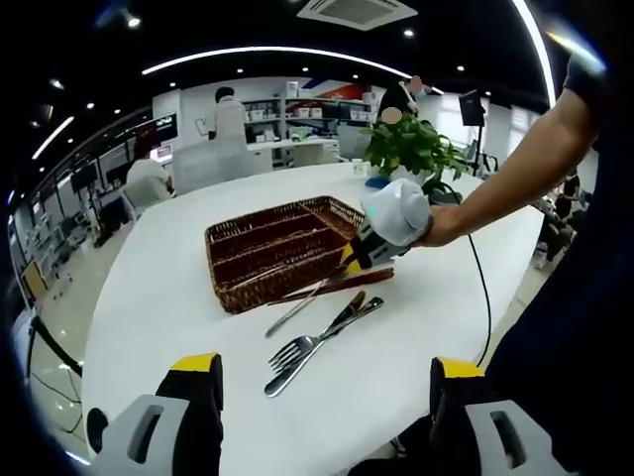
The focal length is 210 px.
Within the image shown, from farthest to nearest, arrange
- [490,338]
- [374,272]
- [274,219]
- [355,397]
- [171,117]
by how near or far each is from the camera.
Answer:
[171,117] > [274,219] > [374,272] > [490,338] > [355,397]

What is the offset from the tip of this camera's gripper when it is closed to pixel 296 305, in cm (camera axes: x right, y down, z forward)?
(-4.7, 3.0, 20.0)

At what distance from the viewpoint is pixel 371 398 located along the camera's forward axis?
203 mm

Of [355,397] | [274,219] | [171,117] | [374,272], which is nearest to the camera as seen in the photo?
[355,397]

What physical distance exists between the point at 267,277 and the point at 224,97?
2172 mm

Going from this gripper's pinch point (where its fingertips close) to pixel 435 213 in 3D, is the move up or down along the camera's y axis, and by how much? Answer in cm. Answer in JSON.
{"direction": "up", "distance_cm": 10.9}

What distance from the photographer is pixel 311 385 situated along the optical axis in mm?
219

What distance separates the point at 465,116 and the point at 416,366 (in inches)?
93.47

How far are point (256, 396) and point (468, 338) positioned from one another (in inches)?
12.33

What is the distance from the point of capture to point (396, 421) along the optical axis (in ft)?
0.572

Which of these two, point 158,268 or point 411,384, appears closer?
point 411,384

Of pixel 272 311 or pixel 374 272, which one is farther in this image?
pixel 374 272

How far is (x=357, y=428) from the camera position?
0.172m

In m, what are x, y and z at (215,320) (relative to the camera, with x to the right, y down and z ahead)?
(-0.179, 0.105, 0.289)

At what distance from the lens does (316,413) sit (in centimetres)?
18.9

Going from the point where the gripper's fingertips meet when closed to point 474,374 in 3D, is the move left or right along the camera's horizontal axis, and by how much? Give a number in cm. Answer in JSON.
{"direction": "right", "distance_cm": 7.3}

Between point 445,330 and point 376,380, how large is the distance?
0.137 m

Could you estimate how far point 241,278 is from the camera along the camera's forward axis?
0.370 m

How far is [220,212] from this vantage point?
61.9 cm

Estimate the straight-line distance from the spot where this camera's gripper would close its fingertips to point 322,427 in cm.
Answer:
14.8

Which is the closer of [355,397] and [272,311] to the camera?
[355,397]

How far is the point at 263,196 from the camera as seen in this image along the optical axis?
0.724m

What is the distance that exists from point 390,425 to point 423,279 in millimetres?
272

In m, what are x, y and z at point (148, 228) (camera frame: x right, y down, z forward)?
(-0.670, -0.099, 0.564)

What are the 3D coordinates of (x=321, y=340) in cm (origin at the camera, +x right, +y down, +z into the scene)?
(-0.9, 11.7, 27.2)

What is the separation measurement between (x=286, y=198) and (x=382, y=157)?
14.62 inches

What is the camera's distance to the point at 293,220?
49.0 centimetres
